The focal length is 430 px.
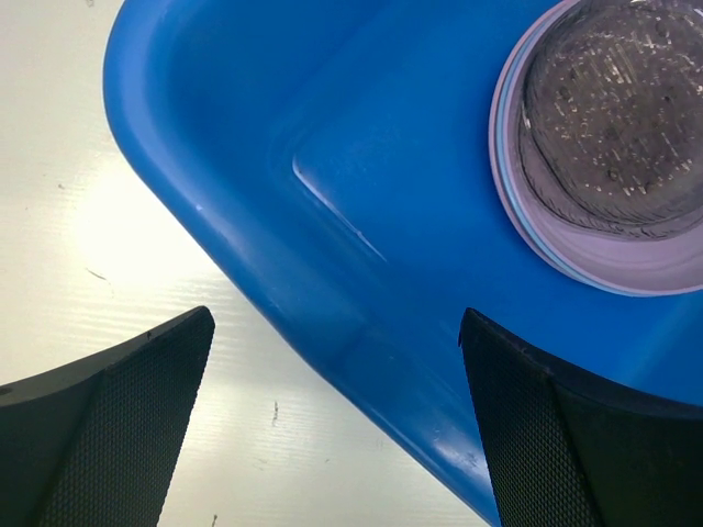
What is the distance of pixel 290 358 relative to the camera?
29.0 centimetres

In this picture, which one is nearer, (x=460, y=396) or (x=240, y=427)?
(x=460, y=396)

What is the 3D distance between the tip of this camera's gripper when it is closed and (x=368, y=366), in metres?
0.022

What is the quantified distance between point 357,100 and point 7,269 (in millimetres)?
245

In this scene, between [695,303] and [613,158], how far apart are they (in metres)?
0.128

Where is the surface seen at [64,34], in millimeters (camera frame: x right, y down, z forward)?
(-175, -142, 260)

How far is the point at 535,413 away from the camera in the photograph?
8.7 centimetres

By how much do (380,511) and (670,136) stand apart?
1.060ft

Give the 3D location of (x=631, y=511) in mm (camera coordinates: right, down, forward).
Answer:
(41, 35, 62)

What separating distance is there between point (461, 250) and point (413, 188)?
54mm

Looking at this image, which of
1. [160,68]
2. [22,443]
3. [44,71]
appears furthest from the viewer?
[44,71]

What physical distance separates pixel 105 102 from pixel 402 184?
0.189 metres

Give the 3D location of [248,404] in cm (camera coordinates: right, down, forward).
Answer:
(-6.9, 9.2, 28.9)

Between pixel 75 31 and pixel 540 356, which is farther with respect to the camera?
pixel 75 31

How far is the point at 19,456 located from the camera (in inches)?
2.48

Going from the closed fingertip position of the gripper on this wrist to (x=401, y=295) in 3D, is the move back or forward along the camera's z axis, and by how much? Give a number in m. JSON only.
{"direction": "forward", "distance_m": 0.142}

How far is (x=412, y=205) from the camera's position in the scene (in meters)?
0.289

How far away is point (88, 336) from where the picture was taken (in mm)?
273

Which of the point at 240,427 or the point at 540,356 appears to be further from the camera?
the point at 240,427

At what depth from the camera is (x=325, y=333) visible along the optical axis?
148 millimetres

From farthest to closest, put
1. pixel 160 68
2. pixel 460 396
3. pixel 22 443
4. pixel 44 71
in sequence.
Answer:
pixel 44 71
pixel 460 396
pixel 160 68
pixel 22 443

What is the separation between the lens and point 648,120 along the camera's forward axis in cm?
28.0

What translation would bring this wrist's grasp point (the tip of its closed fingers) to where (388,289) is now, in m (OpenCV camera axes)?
(0.031, -0.002, 0.140)

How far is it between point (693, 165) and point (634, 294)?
3.88 inches

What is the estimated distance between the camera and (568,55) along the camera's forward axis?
26.9cm

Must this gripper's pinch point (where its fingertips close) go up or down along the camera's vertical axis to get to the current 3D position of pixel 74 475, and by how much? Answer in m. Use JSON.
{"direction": "down", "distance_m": 0.020}

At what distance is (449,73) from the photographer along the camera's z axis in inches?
11.32
